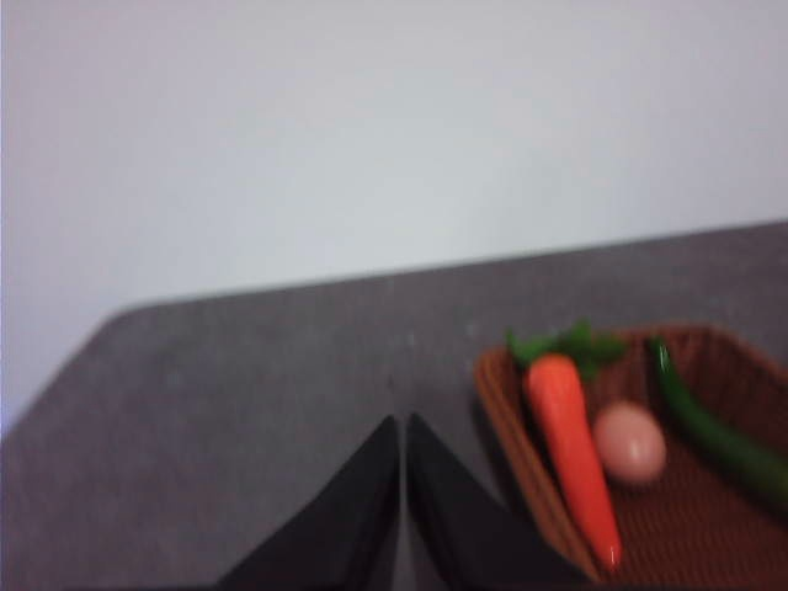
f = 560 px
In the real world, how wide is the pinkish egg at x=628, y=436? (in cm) Around 4.2 cm
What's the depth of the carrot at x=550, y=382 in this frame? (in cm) Around 37.0 cm
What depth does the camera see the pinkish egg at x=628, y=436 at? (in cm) Around 34.4 cm
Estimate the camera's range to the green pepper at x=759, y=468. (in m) Around 0.324 m
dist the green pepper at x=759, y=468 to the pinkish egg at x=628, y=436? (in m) Around 0.072 m
